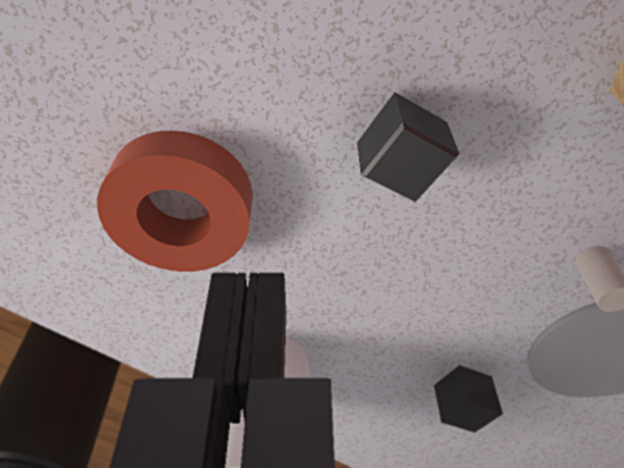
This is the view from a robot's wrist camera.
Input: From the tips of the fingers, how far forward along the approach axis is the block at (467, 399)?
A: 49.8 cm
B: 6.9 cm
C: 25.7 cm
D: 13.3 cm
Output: B
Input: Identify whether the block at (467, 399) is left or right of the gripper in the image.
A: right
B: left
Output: A
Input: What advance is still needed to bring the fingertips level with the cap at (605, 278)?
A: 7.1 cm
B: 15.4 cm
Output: A
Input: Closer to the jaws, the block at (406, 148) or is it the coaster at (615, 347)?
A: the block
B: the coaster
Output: A
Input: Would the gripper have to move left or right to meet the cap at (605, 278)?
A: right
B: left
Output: A
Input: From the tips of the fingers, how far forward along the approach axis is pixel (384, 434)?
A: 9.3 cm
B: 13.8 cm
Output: A
